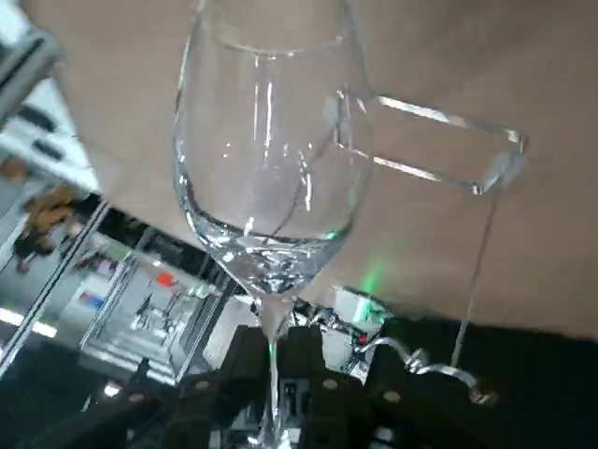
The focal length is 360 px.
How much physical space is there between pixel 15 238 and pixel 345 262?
5215 millimetres

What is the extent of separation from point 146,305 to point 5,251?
6.190 feet

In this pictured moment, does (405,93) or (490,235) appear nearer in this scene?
(405,93)

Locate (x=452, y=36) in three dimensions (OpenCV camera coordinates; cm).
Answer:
(12.6, -16.1, 30.0)

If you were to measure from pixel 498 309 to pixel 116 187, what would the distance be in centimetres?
133.1

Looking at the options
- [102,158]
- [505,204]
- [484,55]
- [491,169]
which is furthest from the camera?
[102,158]

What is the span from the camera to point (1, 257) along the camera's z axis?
4.669 metres

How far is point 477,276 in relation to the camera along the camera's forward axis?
73.1cm

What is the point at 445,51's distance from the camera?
1.037 feet

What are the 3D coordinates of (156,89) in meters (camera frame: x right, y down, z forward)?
(-0.233, -0.223, 0.576)

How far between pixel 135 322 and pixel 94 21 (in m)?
5.472

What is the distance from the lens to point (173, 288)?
541.0 cm

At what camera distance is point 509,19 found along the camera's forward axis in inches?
10.64

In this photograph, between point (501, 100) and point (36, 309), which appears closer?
point (501, 100)

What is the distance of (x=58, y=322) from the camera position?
4926 millimetres

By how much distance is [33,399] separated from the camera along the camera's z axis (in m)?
4.499

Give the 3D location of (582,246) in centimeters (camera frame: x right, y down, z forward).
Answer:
(39.0, 2.5, 49.7)

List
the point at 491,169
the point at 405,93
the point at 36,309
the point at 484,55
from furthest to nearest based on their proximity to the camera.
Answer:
the point at 36,309
the point at 491,169
the point at 405,93
the point at 484,55

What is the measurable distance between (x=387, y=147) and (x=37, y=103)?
0.864 m

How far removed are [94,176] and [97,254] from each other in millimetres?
4236

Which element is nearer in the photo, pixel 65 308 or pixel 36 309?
pixel 36 309

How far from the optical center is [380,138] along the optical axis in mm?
461

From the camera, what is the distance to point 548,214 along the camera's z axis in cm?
46.4
